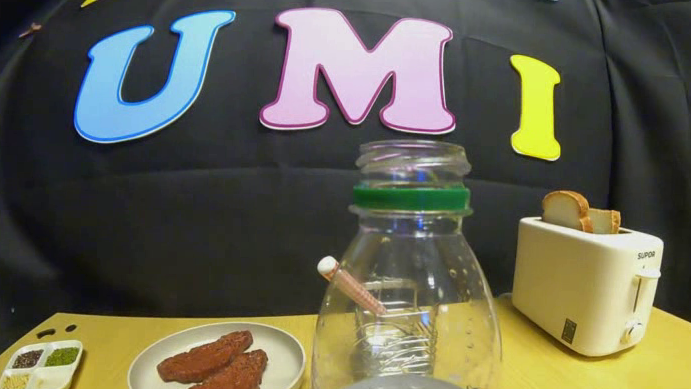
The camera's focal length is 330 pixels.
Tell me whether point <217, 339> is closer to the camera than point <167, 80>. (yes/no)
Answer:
Yes.
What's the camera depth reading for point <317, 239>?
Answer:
Approx. 0.516 m.
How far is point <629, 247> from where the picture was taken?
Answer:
Approx. 0.246 m.
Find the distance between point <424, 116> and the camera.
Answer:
Approx. 0.574 m.
